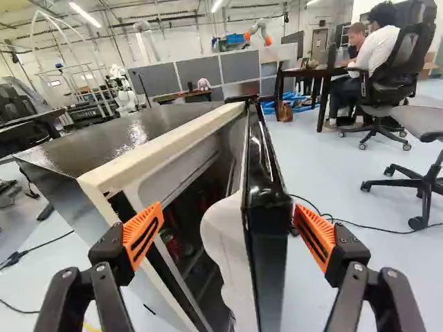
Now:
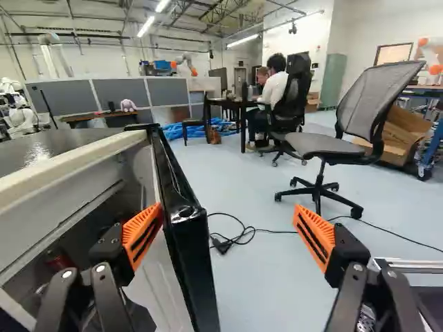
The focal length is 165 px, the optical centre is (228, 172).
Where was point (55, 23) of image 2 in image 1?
[143, 11]
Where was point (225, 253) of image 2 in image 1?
[297, 236]
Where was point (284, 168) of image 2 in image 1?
[376, 152]
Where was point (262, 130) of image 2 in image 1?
[349, 104]
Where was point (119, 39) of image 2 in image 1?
[195, 18]
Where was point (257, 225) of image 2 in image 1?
[335, 214]
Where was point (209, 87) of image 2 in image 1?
[283, 56]
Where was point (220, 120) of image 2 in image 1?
[292, 95]
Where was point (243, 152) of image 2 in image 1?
[319, 131]
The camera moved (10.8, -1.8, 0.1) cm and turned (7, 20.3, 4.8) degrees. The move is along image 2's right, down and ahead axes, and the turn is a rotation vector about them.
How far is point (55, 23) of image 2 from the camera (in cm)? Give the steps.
In image 1: (143, 11)
Lens distortion: too large to triangulate
Depth by eye ≈ 514.2 cm
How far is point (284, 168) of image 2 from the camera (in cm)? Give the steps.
In image 1: (376, 152)
Lens distortion: small
With the camera's turn undone = (376, 152) rotated by (-7, -20.3, -4.8) degrees = (292, 167)
Shift in x = 292 - 284 = 8 px, too small to triangulate
Depth by eye ≈ 206.8 cm
